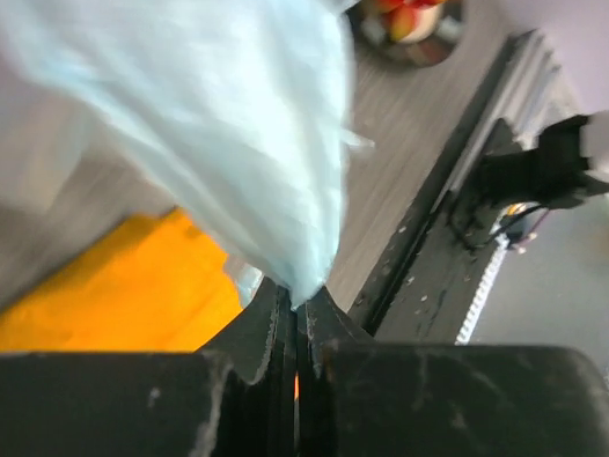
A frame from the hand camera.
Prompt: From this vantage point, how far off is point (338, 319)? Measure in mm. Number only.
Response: 98

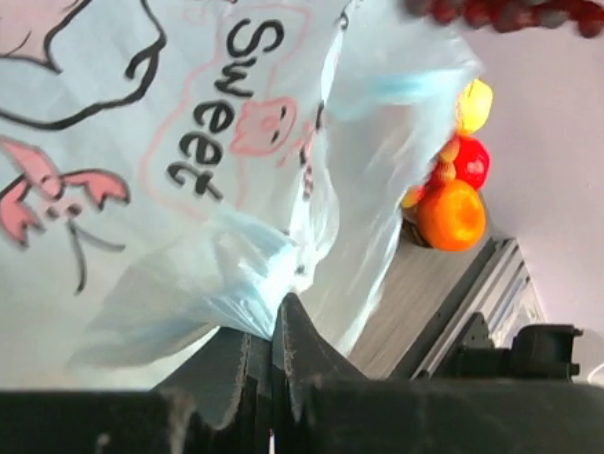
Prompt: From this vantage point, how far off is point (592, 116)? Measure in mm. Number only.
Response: 773

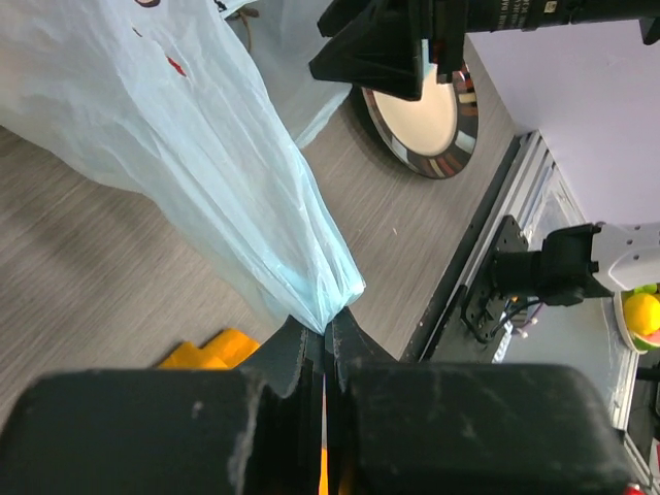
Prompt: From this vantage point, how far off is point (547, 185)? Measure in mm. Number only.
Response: 709

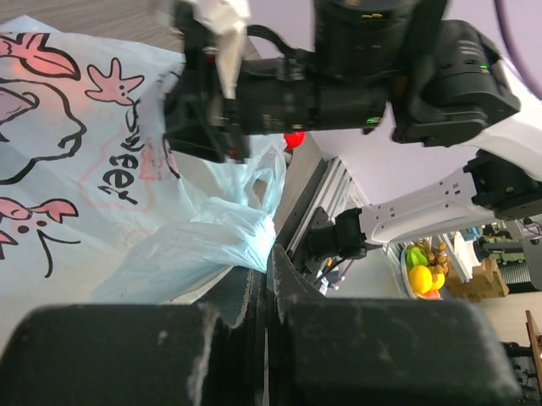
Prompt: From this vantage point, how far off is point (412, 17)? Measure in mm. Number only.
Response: 196

